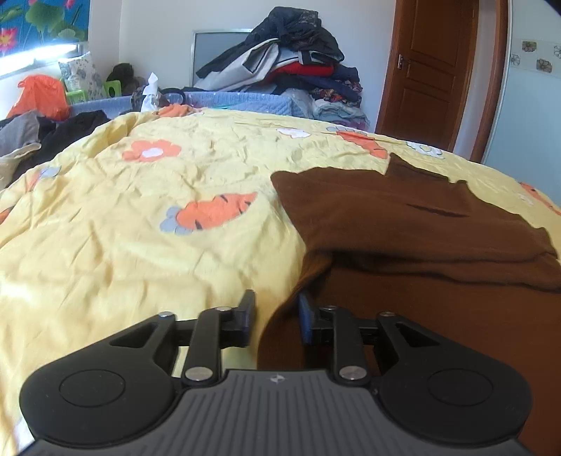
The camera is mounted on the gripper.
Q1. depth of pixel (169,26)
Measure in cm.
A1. 174.8 cm.

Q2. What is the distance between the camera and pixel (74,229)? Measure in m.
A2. 0.192 m.

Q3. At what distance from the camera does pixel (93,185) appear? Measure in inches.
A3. 10.1 in.

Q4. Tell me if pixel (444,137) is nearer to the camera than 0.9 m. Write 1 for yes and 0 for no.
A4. 0

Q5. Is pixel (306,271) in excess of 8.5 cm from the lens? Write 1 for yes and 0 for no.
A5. 1

